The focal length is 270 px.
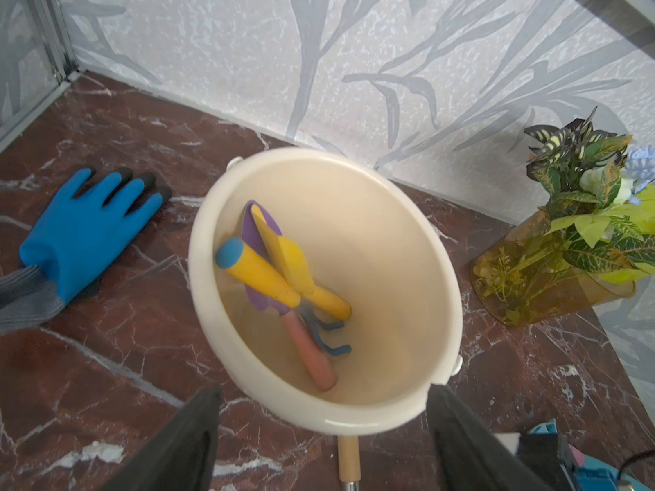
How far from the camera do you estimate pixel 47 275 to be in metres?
0.264

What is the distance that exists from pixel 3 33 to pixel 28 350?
1.347ft

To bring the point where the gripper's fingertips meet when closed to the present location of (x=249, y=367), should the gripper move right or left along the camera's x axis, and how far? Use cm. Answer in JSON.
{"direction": "left", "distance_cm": 3.9}

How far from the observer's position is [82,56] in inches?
17.73

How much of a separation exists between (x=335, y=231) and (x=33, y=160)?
383 millimetres

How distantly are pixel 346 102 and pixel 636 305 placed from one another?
2.592ft

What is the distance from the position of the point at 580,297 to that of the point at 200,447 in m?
0.544

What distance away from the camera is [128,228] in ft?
1.024

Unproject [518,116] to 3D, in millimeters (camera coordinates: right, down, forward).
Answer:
(370, -234, 540)

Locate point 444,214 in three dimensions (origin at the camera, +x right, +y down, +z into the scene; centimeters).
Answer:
(26.1, -6.5, 62.1)

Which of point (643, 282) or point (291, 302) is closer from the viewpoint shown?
point (291, 302)

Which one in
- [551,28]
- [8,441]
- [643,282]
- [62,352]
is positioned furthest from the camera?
[643,282]

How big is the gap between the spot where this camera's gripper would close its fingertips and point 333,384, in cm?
24.2

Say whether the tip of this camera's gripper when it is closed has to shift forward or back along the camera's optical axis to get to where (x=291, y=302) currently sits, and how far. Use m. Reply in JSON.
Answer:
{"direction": "forward", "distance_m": 0.173}

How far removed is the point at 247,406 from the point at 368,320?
161 millimetres

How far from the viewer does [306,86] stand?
0.494 metres

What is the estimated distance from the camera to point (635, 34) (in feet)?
1.434

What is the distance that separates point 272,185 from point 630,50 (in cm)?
62.6

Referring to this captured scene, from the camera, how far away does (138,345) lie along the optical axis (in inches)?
11.06

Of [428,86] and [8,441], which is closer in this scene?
[8,441]

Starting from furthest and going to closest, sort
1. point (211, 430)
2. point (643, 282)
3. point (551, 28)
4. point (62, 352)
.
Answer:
point (643, 282), point (551, 28), point (62, 352), point (211, 430)

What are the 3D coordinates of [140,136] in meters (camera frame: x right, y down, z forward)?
(-0.284, -0.155, 0.409)

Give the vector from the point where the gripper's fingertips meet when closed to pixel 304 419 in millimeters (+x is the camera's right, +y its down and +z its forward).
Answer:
(-10, 36, 50)

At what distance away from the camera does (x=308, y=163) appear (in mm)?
257

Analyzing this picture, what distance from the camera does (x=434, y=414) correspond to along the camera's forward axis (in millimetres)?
90

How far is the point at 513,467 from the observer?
2.38 inches
